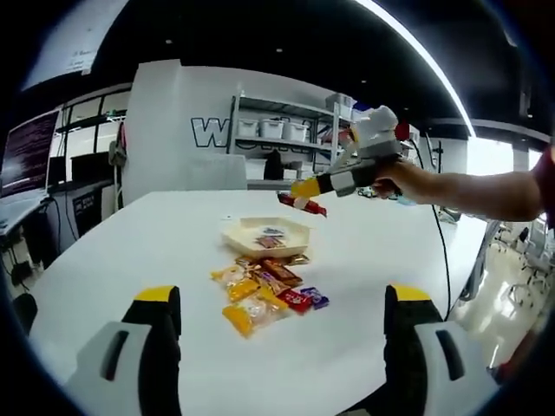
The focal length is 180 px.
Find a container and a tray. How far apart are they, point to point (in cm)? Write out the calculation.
Container: pixel (270, 127), depth ≈ 225.5 cm
Tray: pixel (241, 234), depth ≈ 46.2 cm
Difference in the image plane ≈ 113.1 cm
Depth difference = 225.5 - 46.2 = 179.3 cm
Straight-line distance = √(difference in the image plane² + depth difference²) = √(113.1² + 179.3²) = 212.0 cm
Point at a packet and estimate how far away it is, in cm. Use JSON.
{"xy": [258, 309], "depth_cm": 20.2}
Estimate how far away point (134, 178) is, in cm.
199.7
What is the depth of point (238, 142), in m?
2.627
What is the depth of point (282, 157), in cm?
296.9
